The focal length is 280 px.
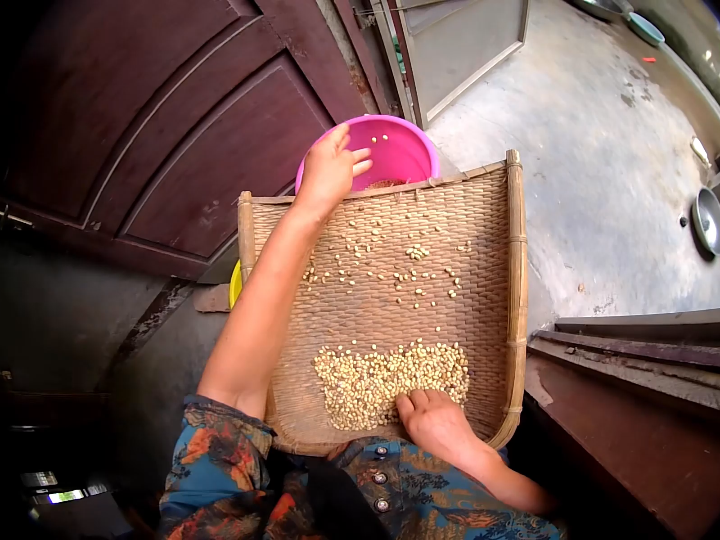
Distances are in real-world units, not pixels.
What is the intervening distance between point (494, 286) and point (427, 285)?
0.333 feet

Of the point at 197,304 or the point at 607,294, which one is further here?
the point at 197,304

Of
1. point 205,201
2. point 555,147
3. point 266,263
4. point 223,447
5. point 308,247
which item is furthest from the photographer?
point 555,147

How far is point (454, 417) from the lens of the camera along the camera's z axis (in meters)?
0.286

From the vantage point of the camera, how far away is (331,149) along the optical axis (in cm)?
28.7

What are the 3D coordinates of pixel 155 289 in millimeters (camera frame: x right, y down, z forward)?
(-868, 80, 940)

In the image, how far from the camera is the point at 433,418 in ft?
0.942

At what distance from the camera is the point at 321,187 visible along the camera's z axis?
0.274 metres

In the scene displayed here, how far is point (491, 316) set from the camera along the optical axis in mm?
342

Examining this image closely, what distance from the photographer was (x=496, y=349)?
0.321m

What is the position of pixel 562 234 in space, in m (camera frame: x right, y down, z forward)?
(0.726, -0.129, 0.801)

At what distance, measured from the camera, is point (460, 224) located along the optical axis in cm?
39.3

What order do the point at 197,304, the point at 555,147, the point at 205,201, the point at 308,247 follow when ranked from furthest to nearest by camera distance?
the point at 197,304 > the point at 555,147 > the point at 205,201 > the point at 308,247

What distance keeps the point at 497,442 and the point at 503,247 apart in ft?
0.840

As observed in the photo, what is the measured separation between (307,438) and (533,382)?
1.487 ft

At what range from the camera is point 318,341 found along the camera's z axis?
434mm

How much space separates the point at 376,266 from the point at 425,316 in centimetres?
10.6

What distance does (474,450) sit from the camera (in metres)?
0.254

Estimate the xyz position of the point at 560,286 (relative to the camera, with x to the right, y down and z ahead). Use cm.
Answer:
(66.5, 5.6, 74.7)

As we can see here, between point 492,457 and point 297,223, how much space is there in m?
0.348

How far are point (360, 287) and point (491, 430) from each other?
28.7 centimetres

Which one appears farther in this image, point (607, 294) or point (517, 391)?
point (607, 294)

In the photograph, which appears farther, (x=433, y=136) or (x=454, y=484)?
(x=433, y=136)
